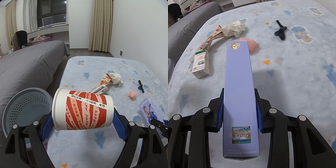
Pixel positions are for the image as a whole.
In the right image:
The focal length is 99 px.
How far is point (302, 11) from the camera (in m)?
0.295
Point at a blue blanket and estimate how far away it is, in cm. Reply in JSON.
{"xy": [295, 72], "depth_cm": 17.0}
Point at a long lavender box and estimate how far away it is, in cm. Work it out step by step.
Location: (239, 81)
Endpoints: (223, 100), (255, 99)
Size in the image = √((255 − 223)² + (100 − 99)²) = 32 px
Real size ≈ 3.2 cm
Distance = focal length × real size / size in the image = 99 × 3.2 / 32 = 9.9 cm
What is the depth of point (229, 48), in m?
0.140
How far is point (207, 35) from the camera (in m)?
0.404
